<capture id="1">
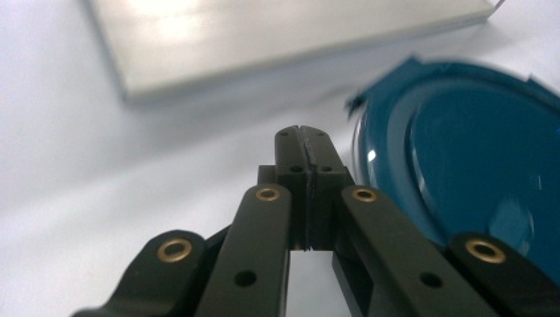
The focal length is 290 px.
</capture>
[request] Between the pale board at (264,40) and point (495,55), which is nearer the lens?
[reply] pale board at (264,40)
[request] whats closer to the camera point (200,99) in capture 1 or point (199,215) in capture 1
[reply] point (199,215) in capture 1
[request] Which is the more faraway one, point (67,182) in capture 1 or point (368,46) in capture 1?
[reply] point (368,46) in capture 1
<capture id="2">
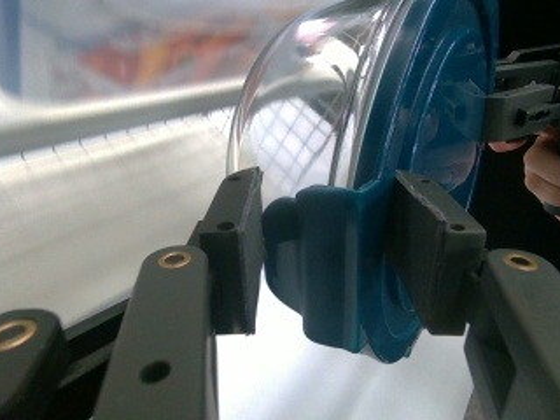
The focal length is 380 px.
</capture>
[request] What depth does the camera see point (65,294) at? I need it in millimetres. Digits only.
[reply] 288
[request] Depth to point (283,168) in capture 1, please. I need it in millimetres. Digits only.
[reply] 89
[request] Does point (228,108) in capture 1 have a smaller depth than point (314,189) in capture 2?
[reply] no
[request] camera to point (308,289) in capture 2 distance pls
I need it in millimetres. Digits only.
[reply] 107
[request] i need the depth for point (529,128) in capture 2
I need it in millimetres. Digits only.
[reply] 182
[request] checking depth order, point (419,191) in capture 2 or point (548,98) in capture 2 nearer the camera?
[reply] point (419,191) in capture 2
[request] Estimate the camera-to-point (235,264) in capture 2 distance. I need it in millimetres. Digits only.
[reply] 80
